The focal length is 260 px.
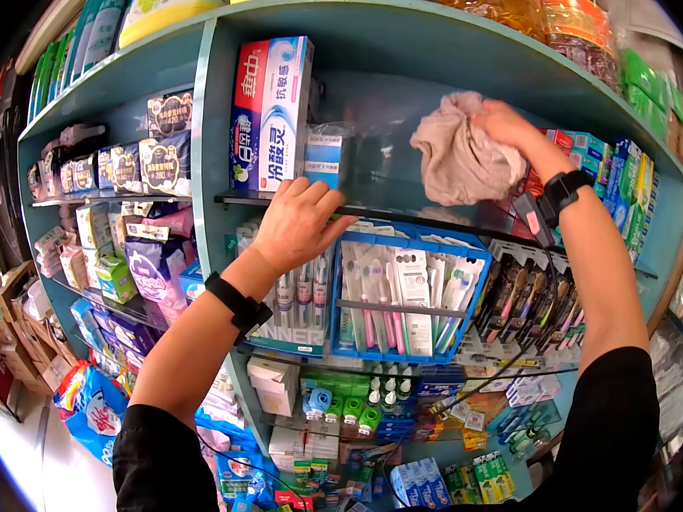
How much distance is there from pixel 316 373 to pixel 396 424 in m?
0.335

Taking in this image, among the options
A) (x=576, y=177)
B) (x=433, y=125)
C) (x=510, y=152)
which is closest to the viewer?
(x=576, y=177)

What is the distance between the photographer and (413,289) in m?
0.401

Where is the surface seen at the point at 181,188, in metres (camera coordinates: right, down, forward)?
(-0.224, -0.095, 0.309)

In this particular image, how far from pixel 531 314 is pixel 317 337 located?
0.442m

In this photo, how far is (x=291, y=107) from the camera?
0.298 m

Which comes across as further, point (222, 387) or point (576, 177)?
point (222, 387)

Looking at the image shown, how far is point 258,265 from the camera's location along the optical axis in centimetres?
28.1

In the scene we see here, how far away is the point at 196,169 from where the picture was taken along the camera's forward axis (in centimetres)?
27.8

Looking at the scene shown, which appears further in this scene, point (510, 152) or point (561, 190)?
point (510, 152)

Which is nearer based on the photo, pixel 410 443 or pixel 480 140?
pixel 480 140

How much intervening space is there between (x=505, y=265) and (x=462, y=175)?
0.671ft

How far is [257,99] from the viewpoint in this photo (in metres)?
0.298

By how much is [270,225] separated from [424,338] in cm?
33.2

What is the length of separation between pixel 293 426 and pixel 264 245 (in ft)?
2.093

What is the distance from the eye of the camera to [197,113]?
247mm

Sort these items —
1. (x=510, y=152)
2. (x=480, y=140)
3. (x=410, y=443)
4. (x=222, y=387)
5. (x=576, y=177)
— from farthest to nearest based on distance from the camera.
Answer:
(x=410, y=443) → (x=222, y=387) → (x=480, y=140) → (x=510, y=152) → (x=576, y=177)

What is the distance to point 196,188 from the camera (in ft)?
0.945

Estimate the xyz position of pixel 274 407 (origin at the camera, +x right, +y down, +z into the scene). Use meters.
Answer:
(-0.174, 0.382, 0.571)

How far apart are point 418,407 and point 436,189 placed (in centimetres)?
72.0

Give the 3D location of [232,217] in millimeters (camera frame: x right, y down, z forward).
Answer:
(-167, -60, 376)

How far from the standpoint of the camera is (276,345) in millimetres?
450

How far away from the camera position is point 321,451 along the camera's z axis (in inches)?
23.42
